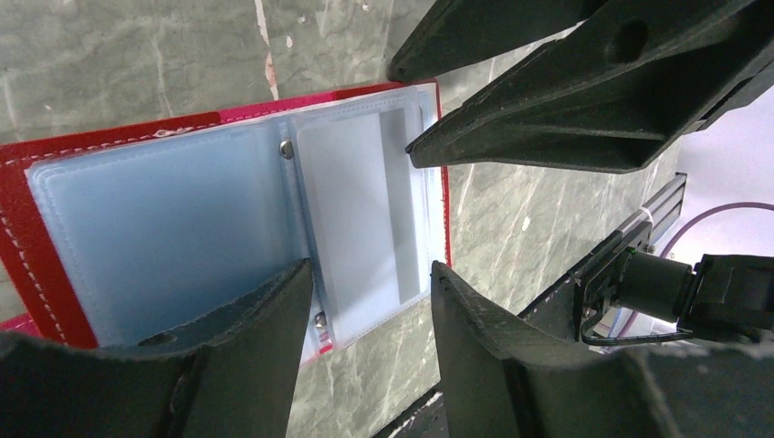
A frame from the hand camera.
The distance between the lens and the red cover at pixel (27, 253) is 4 inches.
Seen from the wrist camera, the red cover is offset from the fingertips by 3 inches left.
